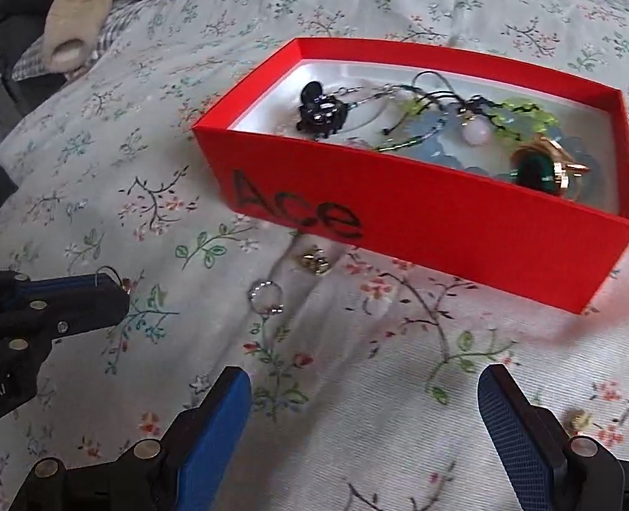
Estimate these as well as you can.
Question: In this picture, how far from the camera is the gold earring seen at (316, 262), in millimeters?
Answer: 169 millimeters

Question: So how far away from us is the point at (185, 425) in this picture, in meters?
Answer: 0.084 meters

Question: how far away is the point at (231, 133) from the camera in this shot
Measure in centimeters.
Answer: 15.0 centimeters

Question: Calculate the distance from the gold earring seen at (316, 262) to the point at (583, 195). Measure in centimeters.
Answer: 11.3 centimeters

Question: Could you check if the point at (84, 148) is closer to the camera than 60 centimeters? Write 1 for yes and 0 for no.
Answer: 1

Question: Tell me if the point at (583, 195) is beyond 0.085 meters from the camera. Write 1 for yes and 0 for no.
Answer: 1

